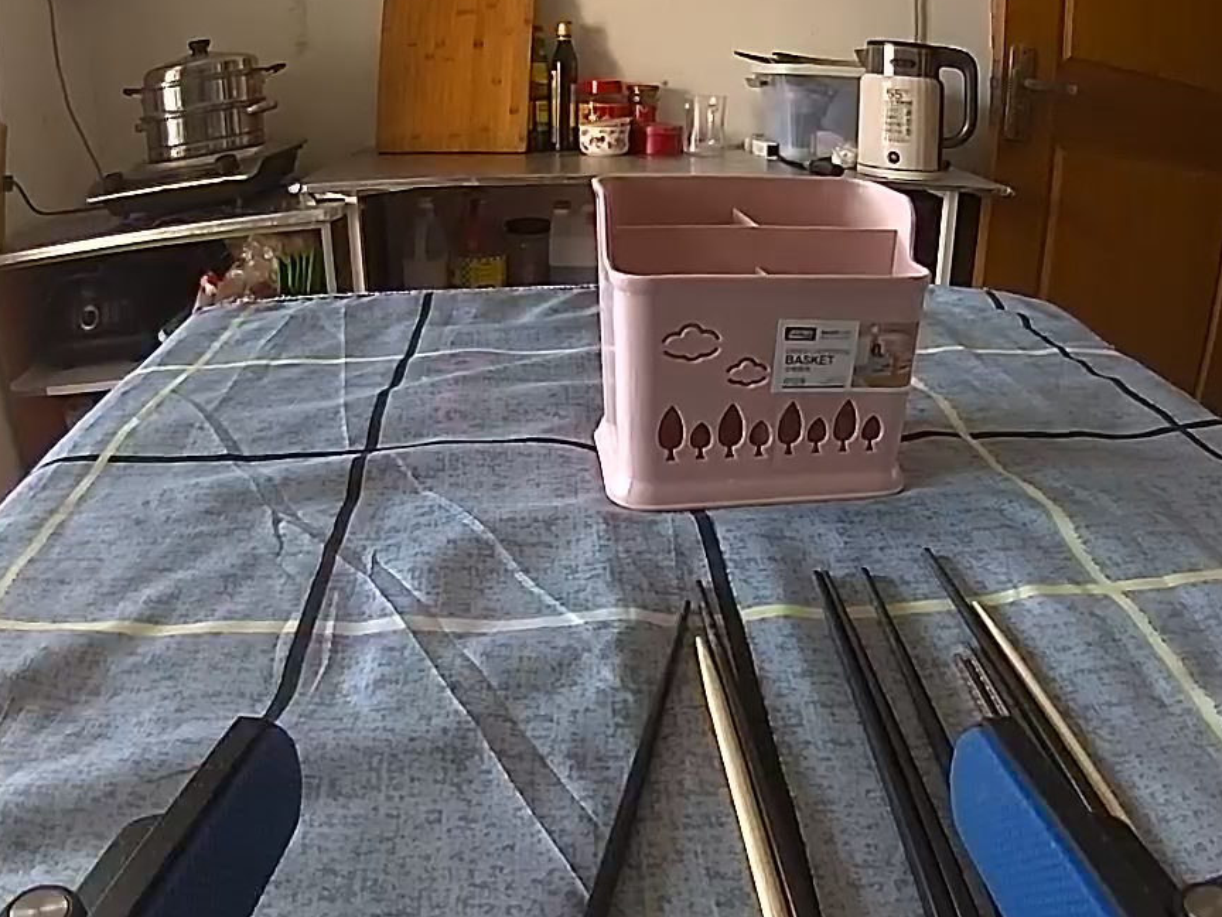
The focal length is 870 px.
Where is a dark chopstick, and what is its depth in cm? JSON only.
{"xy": [753, 728], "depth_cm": 27.3}
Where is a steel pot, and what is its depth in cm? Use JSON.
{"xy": [202, 102], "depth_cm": 129.8}
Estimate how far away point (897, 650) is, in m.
0.30
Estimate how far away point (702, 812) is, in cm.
24.2
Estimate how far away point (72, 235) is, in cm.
126.1
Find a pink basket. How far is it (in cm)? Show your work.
Location: (761, 306)
Edges: (601, 342), (916, 340)
Size in the image = √((916 - 601)² + (342 - 340)²) = 315 px
Physical size ≈ 14.6 cm
Distance from the camera = focal length × physical size / size in the image = 870 × 14.6 / 315 = 40.3 cm
